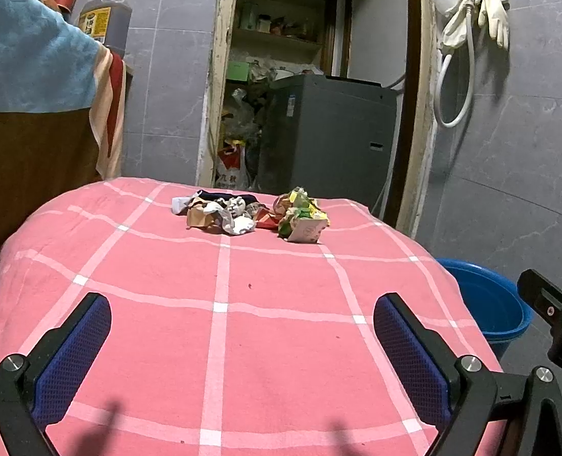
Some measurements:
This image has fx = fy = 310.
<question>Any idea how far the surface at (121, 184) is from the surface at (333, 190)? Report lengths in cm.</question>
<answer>106.2 centimetres</answer>
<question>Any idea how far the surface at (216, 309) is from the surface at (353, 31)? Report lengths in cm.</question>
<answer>207.8 centimetres</answer>
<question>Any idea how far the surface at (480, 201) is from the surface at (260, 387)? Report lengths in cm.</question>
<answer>99.0 centimetres</answer>
